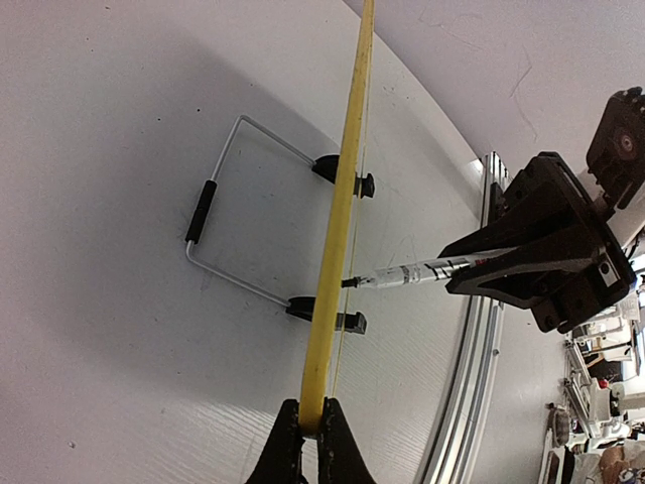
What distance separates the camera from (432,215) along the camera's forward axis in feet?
1.59

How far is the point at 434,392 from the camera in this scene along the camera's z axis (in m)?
0.37

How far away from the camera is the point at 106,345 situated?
0.637 ft

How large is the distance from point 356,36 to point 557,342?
2.797ft

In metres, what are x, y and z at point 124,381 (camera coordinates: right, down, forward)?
(-0.127, 0.098, 0.193)

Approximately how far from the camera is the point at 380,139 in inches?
18.42

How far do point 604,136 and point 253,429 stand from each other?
295 mm

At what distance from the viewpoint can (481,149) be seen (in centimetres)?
71.7

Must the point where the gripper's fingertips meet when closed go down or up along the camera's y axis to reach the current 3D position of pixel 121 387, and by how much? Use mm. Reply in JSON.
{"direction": "down", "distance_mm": 50}

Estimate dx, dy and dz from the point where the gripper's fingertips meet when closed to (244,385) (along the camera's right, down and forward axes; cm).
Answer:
(-5.4, 6.3, 15.0)

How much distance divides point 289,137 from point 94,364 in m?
0.28

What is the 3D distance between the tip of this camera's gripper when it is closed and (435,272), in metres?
0.09

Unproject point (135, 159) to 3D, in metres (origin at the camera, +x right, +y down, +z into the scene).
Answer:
(-0.145, -0.062, 0.249)

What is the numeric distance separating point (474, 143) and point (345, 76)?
404 millimetres

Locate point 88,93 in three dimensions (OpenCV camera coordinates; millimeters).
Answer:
(-196, -124, 236)

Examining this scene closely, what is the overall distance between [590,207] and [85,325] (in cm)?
32.6

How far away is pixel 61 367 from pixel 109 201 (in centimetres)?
12.5

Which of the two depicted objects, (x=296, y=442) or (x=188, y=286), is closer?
(x=296, y=442)

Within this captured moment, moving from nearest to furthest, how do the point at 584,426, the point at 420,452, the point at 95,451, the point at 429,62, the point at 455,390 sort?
the point at 95,451, the point at 420,452, the point at 455,390, the point at 429,62, the point at 584,426

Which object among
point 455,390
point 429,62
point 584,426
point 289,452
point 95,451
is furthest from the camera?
point 584,426

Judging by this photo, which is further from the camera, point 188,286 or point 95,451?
point 188,286

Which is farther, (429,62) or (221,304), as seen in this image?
(429,62)

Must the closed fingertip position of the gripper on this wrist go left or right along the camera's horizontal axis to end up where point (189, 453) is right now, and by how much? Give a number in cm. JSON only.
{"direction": "left", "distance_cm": 8.8}

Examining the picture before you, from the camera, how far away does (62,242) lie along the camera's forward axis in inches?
7.72

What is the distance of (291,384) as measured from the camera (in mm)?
267

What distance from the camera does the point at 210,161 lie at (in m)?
0.29

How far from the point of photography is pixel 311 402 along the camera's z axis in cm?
7.7
